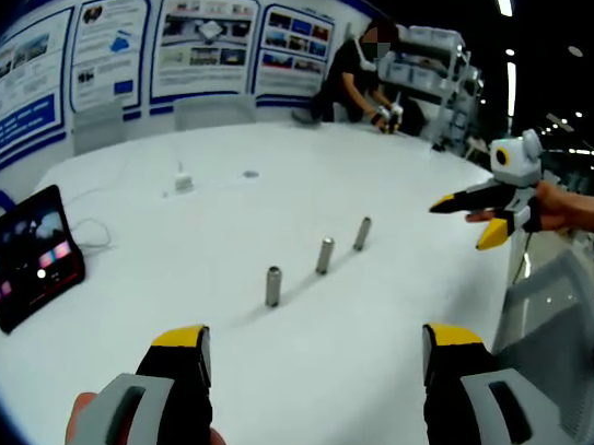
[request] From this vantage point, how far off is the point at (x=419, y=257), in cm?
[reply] 36.0 cm.
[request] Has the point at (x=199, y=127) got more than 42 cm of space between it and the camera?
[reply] Yep
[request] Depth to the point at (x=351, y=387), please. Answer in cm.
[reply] The point at (x=351, y=387) sits about 17.9 cm away.
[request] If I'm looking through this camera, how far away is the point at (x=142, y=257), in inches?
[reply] Roughly 11.1 in from the viewpoint.
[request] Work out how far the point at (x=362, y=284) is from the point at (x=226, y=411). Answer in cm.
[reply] Roughly 23.0 cm in a straight line.
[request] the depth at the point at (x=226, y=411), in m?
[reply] The point at (x=226, y=411) sits about 0.148 m away.
